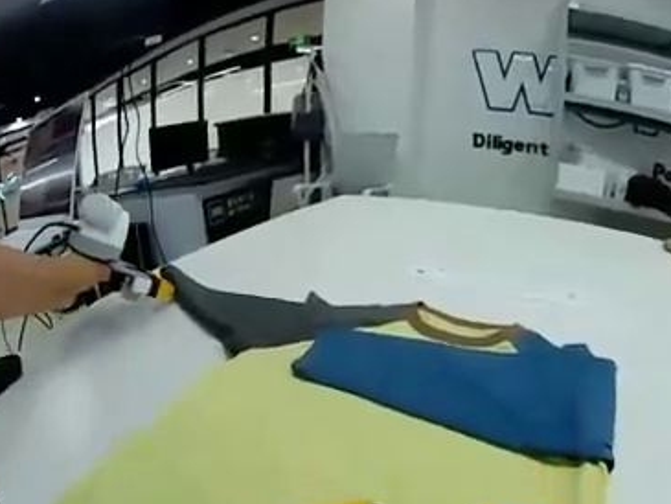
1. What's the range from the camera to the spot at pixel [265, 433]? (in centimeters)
27.2
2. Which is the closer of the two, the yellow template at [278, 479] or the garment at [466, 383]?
yellow template
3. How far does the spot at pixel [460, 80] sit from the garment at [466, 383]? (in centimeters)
263.5
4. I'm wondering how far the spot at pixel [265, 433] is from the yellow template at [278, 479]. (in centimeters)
4.8
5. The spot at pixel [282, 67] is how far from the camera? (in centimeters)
359.4
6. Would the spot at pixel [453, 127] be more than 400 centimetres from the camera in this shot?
no
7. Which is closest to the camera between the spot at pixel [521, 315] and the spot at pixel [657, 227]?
spot at pixel [521, 315]
